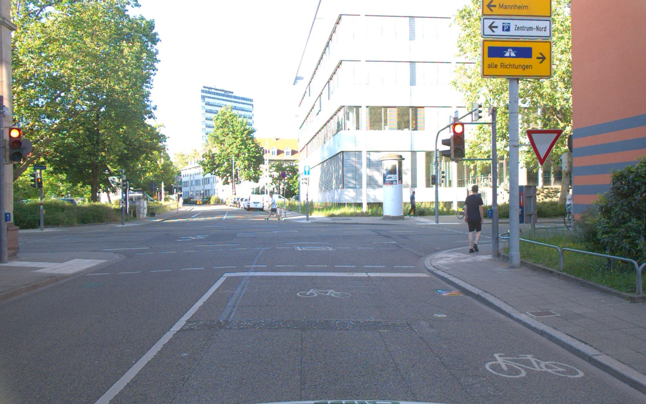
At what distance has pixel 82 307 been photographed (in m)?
8.33

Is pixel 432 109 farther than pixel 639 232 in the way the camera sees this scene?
Yes

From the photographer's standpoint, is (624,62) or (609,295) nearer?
(609,295)

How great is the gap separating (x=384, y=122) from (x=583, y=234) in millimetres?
36657

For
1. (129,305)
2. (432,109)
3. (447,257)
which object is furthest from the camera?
(432,109)

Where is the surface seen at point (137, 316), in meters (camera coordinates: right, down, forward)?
(-2.63, 1.55, 7.48)

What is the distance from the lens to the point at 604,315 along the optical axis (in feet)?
22.6

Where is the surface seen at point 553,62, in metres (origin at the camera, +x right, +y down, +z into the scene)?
(4.65, -2.67, 11.22)

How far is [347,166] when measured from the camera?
4719 centimetres

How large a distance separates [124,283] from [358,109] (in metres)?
38.8

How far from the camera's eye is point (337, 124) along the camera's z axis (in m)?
50.6

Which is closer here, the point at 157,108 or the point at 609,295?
the point at 609,295

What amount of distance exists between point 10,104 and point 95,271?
524cm

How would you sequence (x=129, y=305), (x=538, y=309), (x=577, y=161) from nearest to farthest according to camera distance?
1. (x=538, y=309)
2. (x=129, y=305)
3. (x=577, y=161)

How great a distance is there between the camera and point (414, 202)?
38.8m

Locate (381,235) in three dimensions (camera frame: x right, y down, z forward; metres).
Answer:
(2.09, 1.39, 21.38)

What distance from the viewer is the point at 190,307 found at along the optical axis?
7897 mm

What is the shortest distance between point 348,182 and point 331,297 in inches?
1522

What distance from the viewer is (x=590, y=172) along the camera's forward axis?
1653 centimetres

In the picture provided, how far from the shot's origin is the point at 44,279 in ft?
36.2

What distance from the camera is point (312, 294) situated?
8928mm

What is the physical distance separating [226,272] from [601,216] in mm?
7398

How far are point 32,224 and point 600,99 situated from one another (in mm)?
30600
